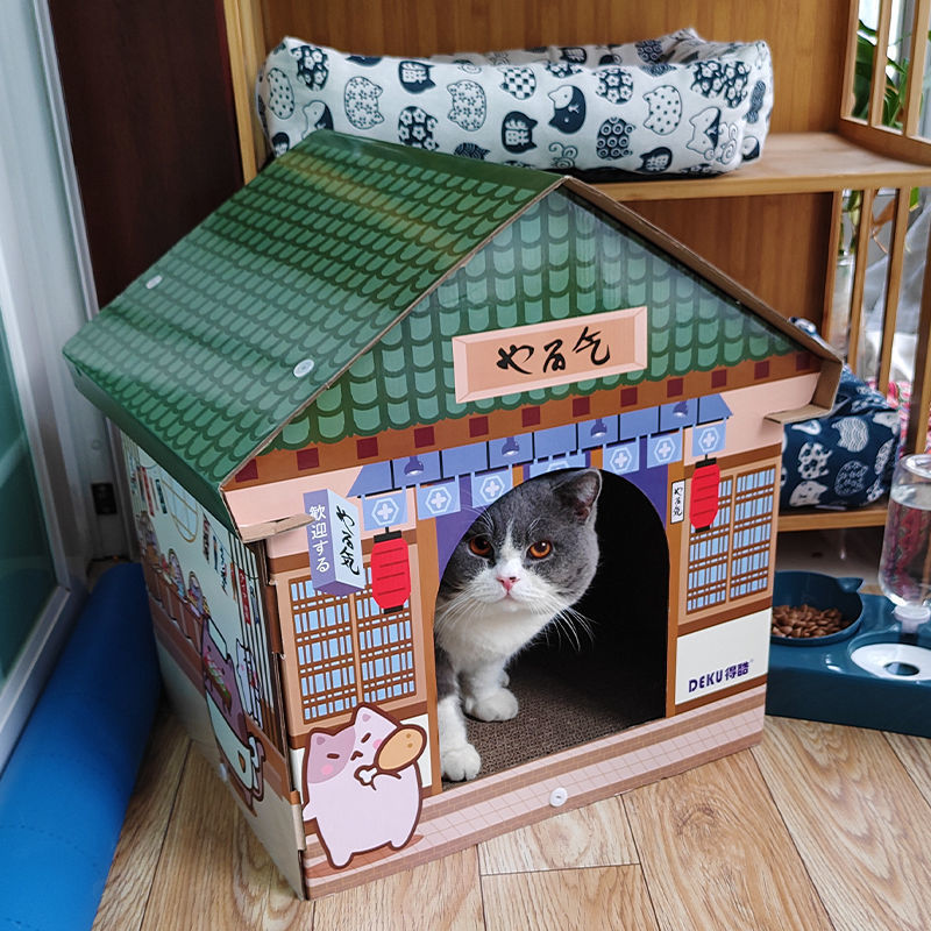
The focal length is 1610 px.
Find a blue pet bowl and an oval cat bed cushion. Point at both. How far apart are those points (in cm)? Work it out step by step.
Blue pet bowl: pixel (821, 602), depth ≈ 165.1 cm
Oval cat bed cushion: pixel (535, 102), depth ≈ 154.3 cm
Gap across the image ≈ 57.1 cm
Depth gap = 165.1 - 154.3 = 10.8 cm
Total distance = √(gap across the image² + depth gap²) = √(57.1² + 10.8²) = 58.1 cm
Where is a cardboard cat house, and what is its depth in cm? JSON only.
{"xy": [397, 453], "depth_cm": 125.4}
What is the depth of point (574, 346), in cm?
128.6
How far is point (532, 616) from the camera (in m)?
1.435
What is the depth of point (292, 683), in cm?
127.4
